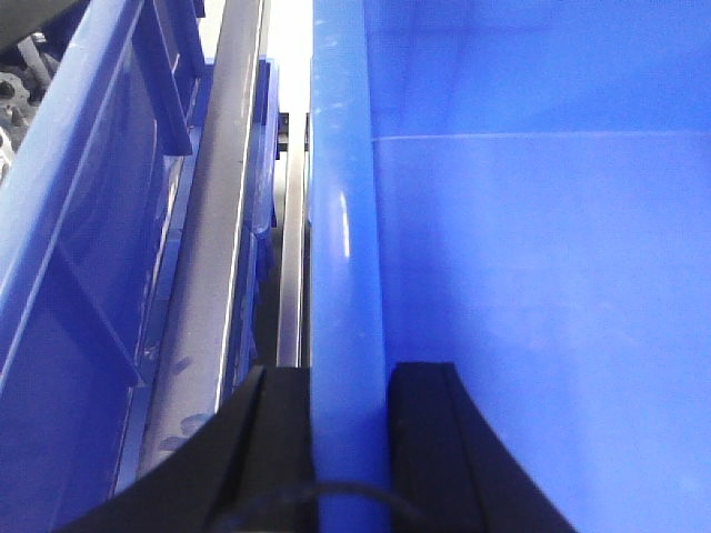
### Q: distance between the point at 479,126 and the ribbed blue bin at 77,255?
9.0 inches

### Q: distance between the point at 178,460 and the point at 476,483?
1.6 inches

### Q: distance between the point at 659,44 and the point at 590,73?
1.3 inches

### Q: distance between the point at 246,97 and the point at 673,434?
13.8 inches

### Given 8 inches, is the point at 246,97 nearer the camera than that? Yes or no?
no

